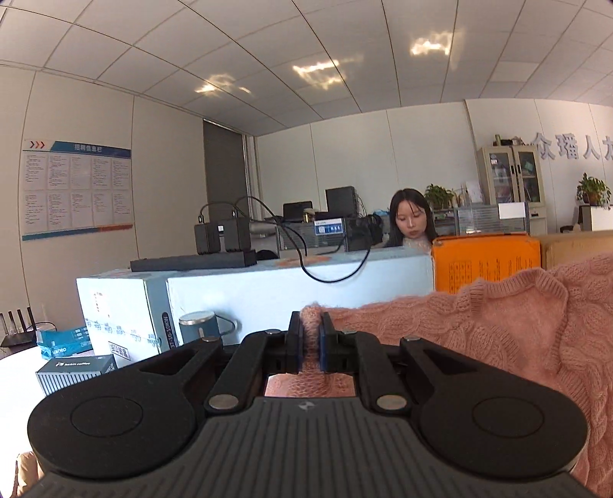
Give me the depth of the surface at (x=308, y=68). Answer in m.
The camera is 2.636 metres from the surface at (x=308, y=68).
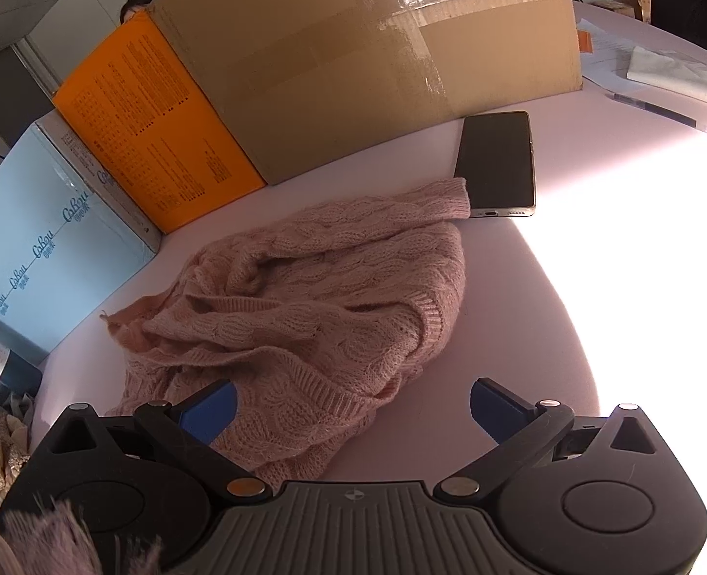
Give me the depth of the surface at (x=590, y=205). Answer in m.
The camera is 0.231 metres from the surface at (x=590, y=205).
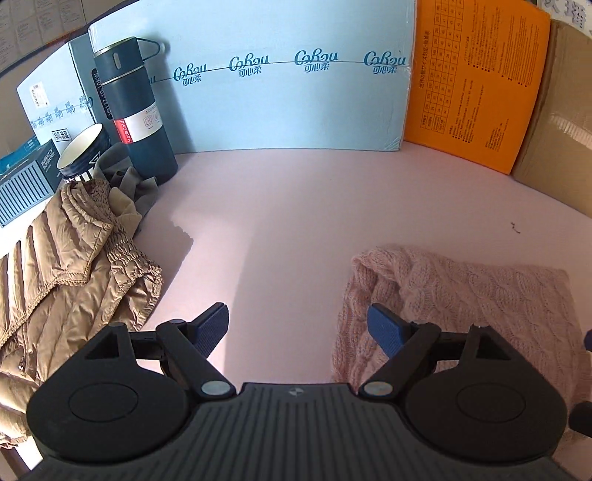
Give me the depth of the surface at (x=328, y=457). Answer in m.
The camera is 0.039 metres from the surface at (x=328, y=457).
